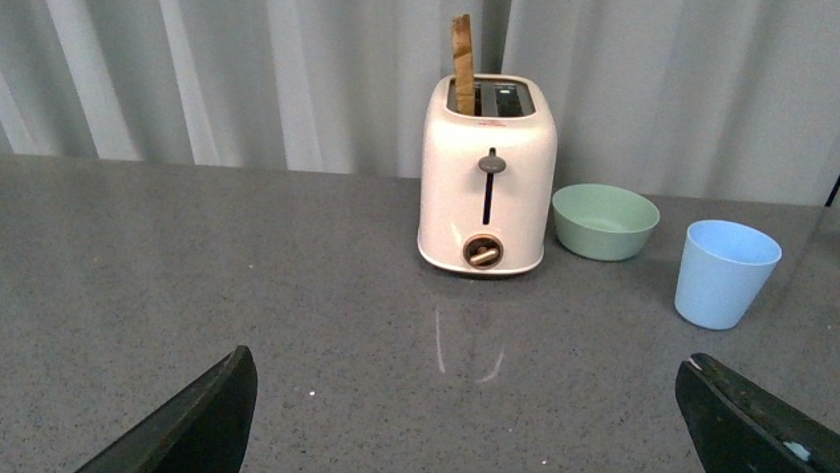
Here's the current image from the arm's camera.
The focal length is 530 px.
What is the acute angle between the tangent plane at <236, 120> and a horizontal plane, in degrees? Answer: 85 deg.
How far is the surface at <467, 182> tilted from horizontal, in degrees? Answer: 90 deg.
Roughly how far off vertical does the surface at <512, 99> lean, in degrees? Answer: 83 deg.
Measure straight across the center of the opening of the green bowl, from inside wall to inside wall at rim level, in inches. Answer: 4.6in.
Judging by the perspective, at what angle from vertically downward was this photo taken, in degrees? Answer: 61 deg.
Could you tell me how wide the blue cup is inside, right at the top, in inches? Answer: 2.9in.
